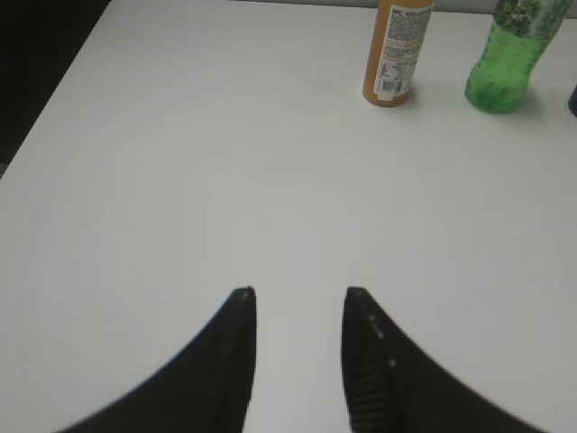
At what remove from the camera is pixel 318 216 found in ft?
1.299

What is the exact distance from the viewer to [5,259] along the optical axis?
361mm

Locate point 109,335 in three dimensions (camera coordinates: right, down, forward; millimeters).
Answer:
(-132, 96, 325)

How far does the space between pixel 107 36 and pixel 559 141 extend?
0.539 metres

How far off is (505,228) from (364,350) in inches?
13.71

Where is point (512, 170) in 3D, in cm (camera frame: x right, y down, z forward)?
(21.7, -3.3, 43.7)

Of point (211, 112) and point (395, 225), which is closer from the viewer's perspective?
point (395, 225)

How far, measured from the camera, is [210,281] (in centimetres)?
35.3

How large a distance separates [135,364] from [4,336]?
0.326 ft

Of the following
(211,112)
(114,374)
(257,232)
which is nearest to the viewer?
(114,374)

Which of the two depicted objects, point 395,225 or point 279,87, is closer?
point 395,225

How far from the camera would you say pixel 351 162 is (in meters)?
0.438

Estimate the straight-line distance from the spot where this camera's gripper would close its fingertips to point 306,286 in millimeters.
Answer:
235

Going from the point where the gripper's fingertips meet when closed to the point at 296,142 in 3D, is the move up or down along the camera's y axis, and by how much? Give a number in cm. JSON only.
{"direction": "up", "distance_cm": 9.5}

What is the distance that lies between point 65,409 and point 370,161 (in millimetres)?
324

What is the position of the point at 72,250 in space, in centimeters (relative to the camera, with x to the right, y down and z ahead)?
(-18.0, 3.9, 36.8)

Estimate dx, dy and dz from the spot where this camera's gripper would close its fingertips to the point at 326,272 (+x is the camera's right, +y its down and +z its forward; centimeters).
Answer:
(2.7, 2.4, 24.1)

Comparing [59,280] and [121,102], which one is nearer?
[59,280]

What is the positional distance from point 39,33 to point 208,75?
273 mm

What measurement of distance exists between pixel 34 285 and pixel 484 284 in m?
0.355

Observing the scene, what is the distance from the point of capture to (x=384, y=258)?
1.215 feet

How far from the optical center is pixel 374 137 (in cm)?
46.2

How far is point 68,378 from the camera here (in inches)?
12.01

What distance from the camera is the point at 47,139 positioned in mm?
447

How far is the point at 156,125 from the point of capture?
46.4 cm

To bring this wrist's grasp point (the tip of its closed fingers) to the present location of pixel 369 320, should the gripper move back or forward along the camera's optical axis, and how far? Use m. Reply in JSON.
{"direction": "back", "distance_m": 0.023}

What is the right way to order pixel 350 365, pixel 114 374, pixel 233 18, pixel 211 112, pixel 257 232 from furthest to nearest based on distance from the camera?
1. pixel 233 18
2. pixel 211 112
3. pixel 257 232
4. pixel 114 374
5. pixel 350 365
